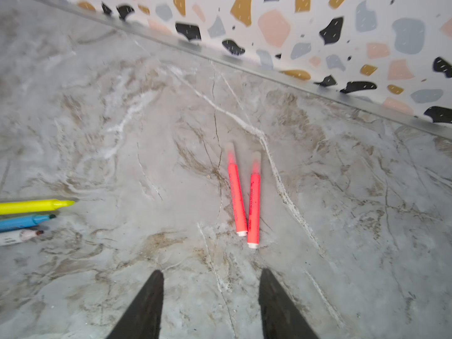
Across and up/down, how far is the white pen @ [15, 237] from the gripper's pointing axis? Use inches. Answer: 10.4 in to the left; 4.8 in down
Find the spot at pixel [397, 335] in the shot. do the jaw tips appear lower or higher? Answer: higher
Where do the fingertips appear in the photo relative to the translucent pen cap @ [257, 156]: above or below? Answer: below
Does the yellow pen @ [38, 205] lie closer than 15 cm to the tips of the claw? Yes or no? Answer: no
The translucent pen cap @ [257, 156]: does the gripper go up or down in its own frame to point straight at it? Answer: down
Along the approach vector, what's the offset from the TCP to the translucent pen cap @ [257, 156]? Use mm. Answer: 240 mm
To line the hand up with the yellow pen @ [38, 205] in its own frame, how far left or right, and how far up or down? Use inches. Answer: 9.7 in to the left; 3.8 in down
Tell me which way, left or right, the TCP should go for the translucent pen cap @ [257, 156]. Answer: right
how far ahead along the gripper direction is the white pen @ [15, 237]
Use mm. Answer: 143 mm
